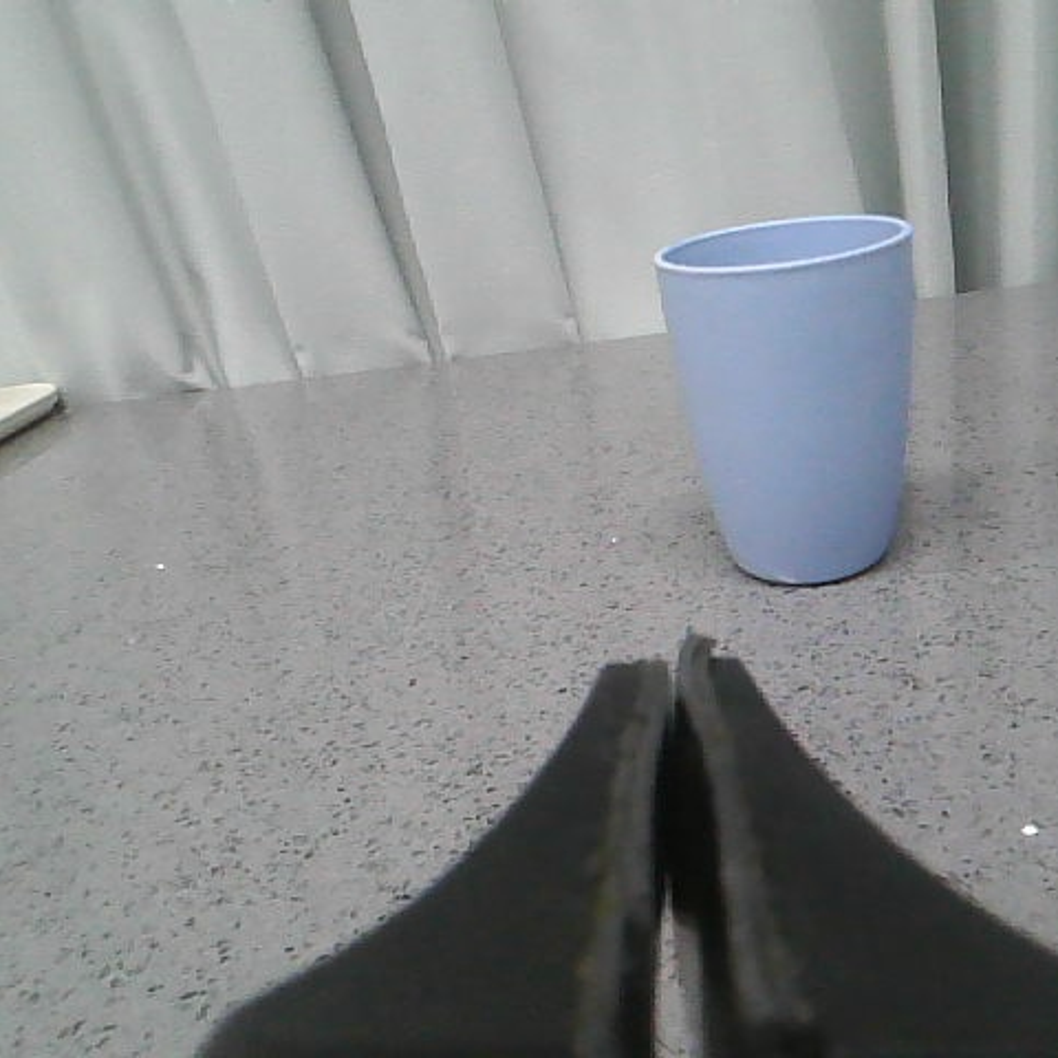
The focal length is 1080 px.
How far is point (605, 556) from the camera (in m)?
0.39
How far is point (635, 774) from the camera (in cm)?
9.2
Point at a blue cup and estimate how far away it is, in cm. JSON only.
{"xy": [787, 314], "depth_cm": 29.7}
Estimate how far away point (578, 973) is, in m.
0.06
